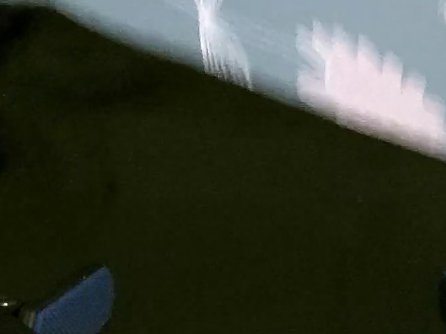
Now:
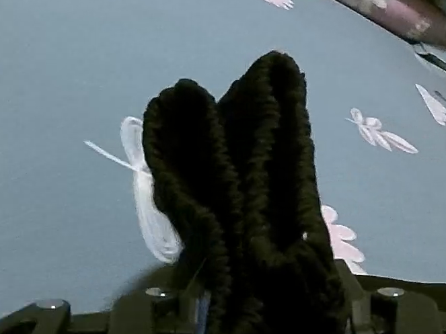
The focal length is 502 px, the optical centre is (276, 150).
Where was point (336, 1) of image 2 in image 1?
out of view
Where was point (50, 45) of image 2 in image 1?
out of view
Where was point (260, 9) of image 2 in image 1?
out of view
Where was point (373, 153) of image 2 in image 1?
out of view
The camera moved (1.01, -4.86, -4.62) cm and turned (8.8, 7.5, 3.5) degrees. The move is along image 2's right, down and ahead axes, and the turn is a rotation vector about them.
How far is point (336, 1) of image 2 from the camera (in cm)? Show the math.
In image 1: out of view, so can't triangulate
Estimated depth: about 116.5 cm
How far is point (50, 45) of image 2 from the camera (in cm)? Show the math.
In image 1: out of view, so can't triangulate
Estimated depth: about 42.8 cm
